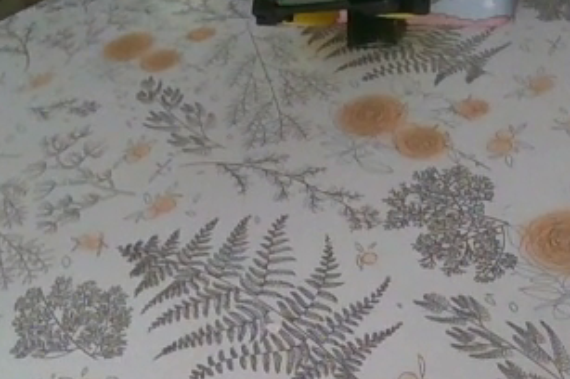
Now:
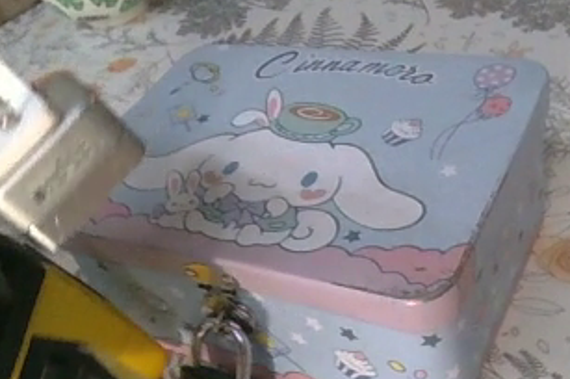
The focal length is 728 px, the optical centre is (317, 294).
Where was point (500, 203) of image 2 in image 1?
moved
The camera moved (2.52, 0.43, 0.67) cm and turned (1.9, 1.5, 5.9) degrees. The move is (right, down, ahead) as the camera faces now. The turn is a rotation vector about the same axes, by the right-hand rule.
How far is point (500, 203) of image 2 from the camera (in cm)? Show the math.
In image 1: it moved, so can't triangulate
Depth by eye ≈ 24.3 cm
